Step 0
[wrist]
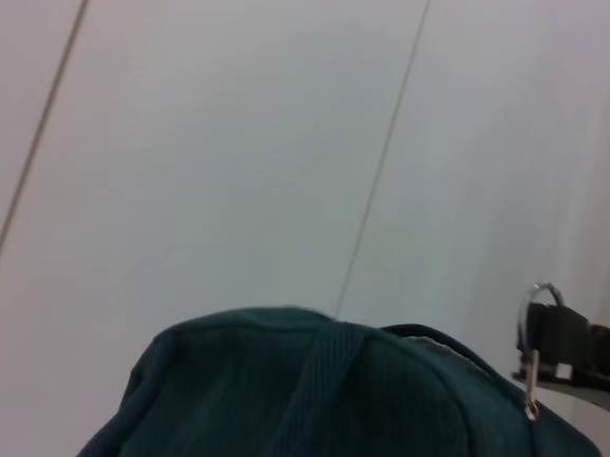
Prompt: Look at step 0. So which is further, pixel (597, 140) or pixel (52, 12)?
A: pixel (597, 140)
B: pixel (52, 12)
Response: A

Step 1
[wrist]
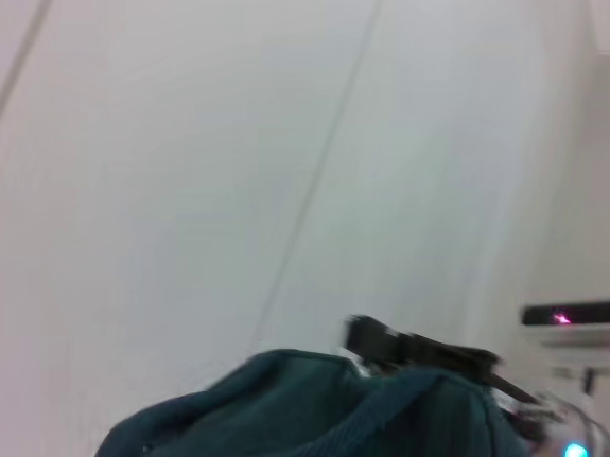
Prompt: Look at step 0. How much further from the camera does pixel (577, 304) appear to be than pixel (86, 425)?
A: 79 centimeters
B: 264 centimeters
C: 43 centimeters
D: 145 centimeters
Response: A

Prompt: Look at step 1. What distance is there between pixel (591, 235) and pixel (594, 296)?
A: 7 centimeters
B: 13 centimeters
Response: B

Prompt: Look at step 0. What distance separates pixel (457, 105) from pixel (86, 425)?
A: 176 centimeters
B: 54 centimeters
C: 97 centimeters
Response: B

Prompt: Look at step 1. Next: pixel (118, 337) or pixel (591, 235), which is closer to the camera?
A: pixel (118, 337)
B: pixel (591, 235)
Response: A

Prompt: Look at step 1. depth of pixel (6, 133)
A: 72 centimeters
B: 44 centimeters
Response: B

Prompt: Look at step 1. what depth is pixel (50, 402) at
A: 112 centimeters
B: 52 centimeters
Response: B

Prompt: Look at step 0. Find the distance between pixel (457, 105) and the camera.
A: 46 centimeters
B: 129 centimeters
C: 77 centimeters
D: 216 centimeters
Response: C

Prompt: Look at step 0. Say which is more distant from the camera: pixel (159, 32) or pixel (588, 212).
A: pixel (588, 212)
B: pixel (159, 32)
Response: A

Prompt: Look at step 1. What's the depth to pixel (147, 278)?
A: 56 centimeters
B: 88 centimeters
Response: A

